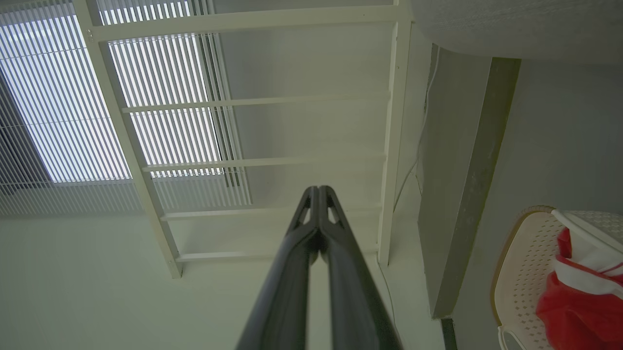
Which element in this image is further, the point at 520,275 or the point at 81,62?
the point at 81,62

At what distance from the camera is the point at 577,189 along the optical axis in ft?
1.339

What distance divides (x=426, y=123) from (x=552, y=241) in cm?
55.5

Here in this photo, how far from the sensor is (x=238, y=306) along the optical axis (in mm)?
913

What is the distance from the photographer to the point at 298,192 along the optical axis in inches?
41.99

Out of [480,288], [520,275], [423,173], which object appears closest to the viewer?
[520,275]

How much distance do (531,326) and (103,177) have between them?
1588 millimetres

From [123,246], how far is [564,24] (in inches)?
56.71

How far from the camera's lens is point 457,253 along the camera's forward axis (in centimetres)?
74.0

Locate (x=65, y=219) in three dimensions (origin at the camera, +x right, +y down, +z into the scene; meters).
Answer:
(-1.241, 0.234, 1.124)

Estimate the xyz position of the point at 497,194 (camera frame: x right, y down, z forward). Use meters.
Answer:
(0.486, 0.058, 0.617)

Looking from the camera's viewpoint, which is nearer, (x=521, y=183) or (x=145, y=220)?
(x=521, y=183)

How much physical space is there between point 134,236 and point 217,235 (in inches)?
16.24

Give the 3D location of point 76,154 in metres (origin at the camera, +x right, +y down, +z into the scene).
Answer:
(-1.096, -0.086, 1.048)

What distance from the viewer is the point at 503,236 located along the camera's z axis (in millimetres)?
600

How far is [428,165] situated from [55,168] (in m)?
1.679

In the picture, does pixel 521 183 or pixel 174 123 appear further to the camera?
pixel 174 123

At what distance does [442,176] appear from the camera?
76.9cm

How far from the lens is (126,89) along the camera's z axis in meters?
0.805

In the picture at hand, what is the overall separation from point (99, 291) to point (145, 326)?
28.3 cm

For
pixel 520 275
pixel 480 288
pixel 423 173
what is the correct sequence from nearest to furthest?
pixel 520 275 < pixel 480 288 < pixel 423 173

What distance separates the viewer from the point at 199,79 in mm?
801

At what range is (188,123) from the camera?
854 millimetres
